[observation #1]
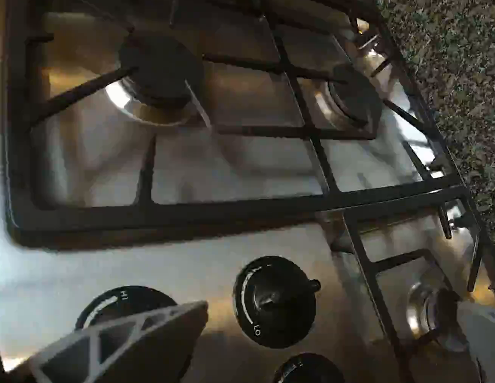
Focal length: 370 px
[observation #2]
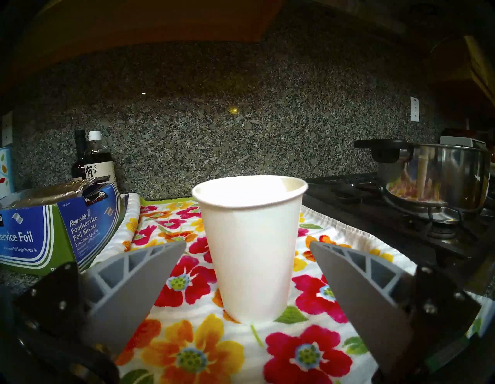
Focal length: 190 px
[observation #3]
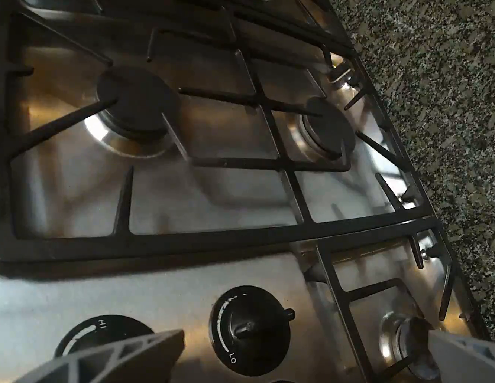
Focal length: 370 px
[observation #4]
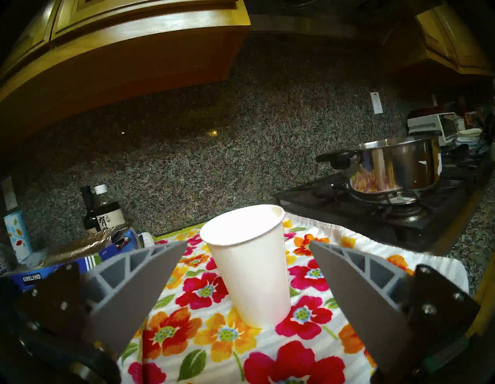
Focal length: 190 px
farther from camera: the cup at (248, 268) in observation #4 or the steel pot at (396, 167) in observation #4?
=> The steel pot
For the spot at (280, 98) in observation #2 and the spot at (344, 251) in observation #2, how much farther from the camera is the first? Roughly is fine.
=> 490 mm
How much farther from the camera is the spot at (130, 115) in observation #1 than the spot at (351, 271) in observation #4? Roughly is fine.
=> 242 mm
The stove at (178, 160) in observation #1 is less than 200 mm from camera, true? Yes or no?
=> No
